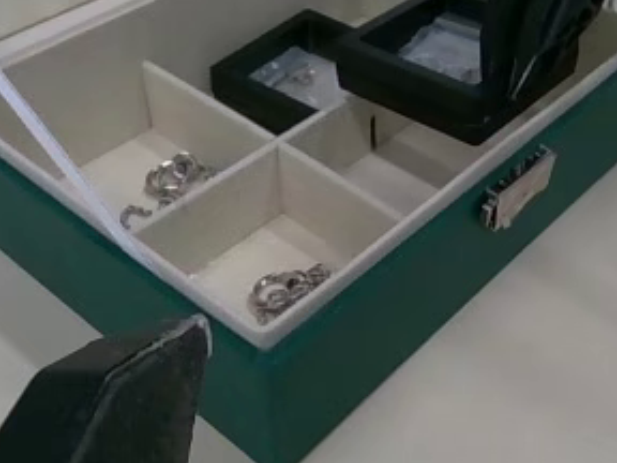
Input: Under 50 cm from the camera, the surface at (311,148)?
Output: yes
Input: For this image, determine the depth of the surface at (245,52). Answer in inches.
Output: 14.9 in
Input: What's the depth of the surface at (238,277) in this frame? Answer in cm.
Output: 30.5 cm
